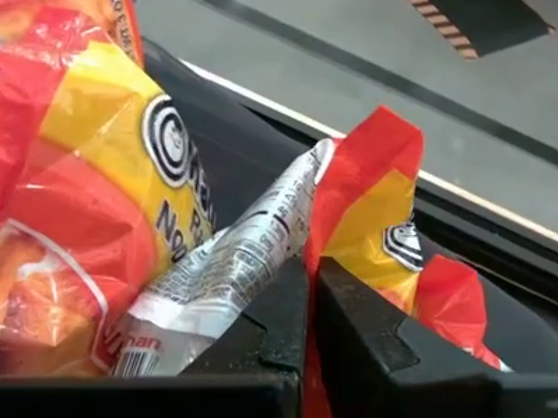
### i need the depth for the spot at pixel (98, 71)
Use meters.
approx. 0.101 meters

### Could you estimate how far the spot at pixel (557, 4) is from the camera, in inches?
approx. 72.0 inches

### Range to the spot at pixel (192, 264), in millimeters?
approx. 110 millimeters

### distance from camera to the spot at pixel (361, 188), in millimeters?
approx. 101 millimeters

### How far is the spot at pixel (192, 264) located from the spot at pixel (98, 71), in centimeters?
approx. 4.9 centimeters

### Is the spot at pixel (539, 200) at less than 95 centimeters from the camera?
no

